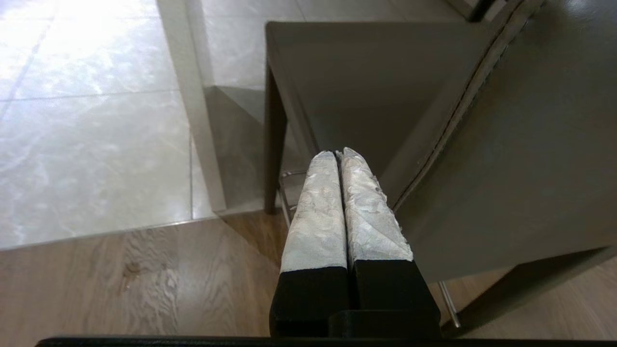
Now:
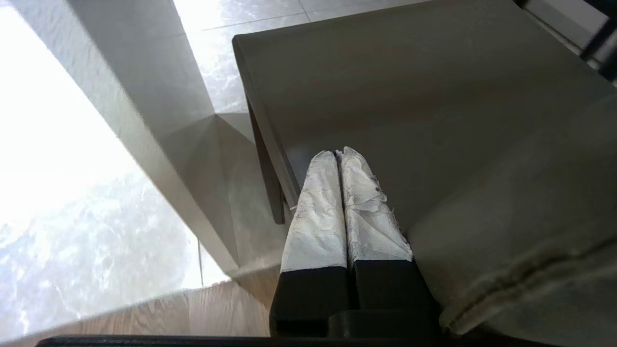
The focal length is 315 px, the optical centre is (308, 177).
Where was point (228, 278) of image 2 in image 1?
[216, 216]
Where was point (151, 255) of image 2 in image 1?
[146, 192]
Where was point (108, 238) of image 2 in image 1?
[106, 174]
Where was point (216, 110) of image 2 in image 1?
[215, 82]
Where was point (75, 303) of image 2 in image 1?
[71, 224]
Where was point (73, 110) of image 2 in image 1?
[79, 65]
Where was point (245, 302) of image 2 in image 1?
[229, 237]
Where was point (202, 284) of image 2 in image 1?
[192, 218]
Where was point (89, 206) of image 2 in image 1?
[89, 147]
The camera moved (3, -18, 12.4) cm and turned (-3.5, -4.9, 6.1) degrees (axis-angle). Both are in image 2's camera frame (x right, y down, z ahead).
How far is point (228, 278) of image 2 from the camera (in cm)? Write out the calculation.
Match in image 1: (216, 216)
Lens distortion: small
Without the rotation = (216, 216) rotated by (3.5, 4.9, -6.1) degrees = (249, 204)
Disparity in y = 204 − 278 = -74 px
Pixels from centre = 204 − 177 = 27 px
Depth = (focal length × move down − pixels from centre × move ahead) / disparity = (315 × (-18) − 27 × 12.4) / (-74) = (-5670 − 334.8) / (-74) = -6004.8 / (-74) = 81.1 cm
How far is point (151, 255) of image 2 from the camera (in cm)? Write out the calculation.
Match in image 1: (146, 192)
Lens distortion: small
Without the rotation = (146, 192) rotated by (3.5, 4.9, -6.1) degrees = (180, 188)
Disparity in y = 188 − 255 = -67 px
Pixels from centre = 188 − 177 = 11 px
Depth = (focal length × move down − pixels from centre × move ahead) / disparity = (315 × (-18) − 11 × 12.4) / (-67) = (-5670 − 136.4) / (-67) = -5806.4 / (-67) = 86.7 cm
